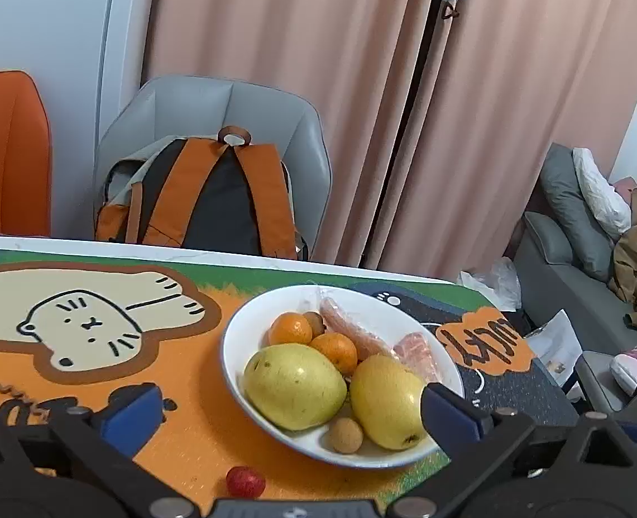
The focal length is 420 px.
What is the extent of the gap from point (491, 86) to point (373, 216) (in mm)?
778

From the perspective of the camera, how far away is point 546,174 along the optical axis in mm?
1926

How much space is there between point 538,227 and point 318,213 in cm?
156.5

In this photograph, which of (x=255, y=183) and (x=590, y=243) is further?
(x=590, y=243)

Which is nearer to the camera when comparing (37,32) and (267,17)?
(37,32)

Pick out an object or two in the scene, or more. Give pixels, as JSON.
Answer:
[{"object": "white bowl", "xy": [236, 356]}]

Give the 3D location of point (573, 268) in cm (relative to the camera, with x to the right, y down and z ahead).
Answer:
(128.4, 2.6, 180.8)

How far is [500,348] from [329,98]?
1.244 m

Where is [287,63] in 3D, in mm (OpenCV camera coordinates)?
(-101, -701, 1373)

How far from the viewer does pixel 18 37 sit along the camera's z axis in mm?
707

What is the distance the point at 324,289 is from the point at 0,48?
100.4 cm

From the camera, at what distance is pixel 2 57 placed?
2.338 ft

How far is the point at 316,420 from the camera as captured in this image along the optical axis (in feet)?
0.904

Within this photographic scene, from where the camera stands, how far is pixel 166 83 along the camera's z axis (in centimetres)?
78.4

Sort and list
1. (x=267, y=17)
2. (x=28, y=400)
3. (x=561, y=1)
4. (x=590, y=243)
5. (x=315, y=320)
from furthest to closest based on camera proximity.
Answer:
(x=590, y=243) > (x=561, y=1) > (x=267, y=17) > (x=315, y=320) > (x=28, y=400)

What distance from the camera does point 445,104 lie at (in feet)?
5.072

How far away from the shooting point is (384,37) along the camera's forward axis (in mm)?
1380

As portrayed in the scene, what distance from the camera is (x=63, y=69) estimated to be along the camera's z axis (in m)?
0.797
